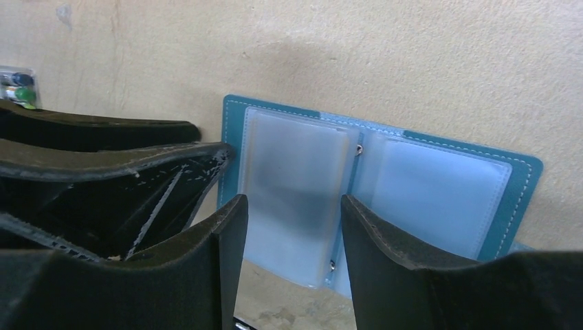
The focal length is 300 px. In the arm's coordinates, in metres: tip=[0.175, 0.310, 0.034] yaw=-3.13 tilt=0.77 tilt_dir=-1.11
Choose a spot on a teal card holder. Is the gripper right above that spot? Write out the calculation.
Teal card holder: pixel (450, 187)
Where the gripper would land: (306, 191)
Gap right in the picture: about 0.071 m
Gap up in the picture: about 0.009 m
Picture right, in the arm's axes = (cos(yaw), sin(yaw)) = (cos(-3.13), sin(-3.13)) = (-1.000, -0.012)
Picture up, in the arm's axes = (-sin(yaw), cos(yaw)) = (0.012, -1.000)
Move = gap right * picture right + gap up * picture up = 0.071 * (-1.000, -0.012) + 0.009 * (0.012, -1.000) = (-0.071, -0.010) m
Goal = tip + move = (0.175, 0.310) + (-0.071, -0.010) = (0.104, 0.300) m
Distance to move = sqrt((-0.071)^2 + (-0.010)^2) = 0.072 m
Lined up (within 0.02 m)? 0.072 >= 0.02, so no
